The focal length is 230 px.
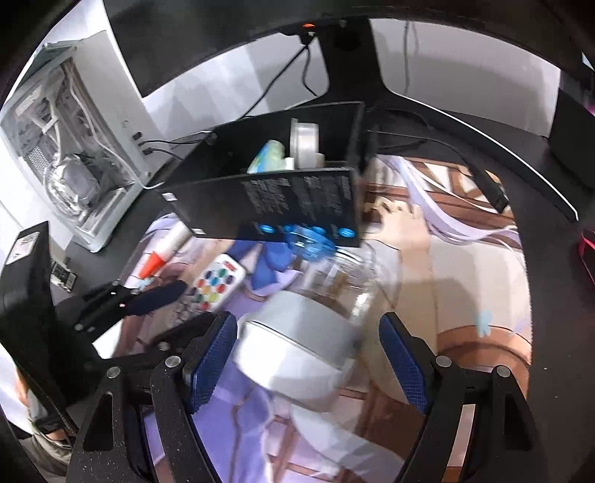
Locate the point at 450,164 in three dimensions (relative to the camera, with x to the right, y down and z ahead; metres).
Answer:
(0.160, -0.104, 0.204)

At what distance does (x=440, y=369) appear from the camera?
64 mm

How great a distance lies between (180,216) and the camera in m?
0.199

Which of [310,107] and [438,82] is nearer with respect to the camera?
[310,107]

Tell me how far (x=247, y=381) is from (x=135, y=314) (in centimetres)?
10.9

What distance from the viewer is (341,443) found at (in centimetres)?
10.0

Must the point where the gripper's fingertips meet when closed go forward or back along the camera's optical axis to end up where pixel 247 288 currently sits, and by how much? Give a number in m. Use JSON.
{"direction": "forward", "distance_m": 0.048}

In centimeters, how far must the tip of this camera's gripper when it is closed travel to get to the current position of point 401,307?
6.1

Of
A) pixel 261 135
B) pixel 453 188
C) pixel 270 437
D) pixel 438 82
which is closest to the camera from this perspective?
pixel 270 437

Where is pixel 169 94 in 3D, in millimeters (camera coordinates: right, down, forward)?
(-495, -581, 543)

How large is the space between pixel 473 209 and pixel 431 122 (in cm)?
18.4

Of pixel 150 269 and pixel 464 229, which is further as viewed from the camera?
pixel 150 269

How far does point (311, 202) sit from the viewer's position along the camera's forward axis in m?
0.144

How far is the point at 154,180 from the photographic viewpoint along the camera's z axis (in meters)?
0.385

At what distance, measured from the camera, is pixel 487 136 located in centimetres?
19.3

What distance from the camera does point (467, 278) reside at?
13.7cm

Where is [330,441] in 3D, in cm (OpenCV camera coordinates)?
(1.3, 11.0, 10.2)

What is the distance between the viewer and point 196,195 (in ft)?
0.540

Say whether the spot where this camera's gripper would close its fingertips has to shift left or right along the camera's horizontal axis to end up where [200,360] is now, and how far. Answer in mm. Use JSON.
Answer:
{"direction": "left", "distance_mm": 41}

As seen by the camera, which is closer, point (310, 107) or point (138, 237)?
point (310, 107)

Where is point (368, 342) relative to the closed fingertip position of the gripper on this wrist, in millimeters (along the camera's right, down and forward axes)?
(37, 17, 4)

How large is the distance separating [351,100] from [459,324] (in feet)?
1.220

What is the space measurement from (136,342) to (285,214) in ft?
0.652

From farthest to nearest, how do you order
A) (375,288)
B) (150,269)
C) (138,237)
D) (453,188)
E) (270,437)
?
(138,237) > (150,269) > (453,188) > (375,288) > (270,437)

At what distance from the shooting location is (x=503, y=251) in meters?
0.137

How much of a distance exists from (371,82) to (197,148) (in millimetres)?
286
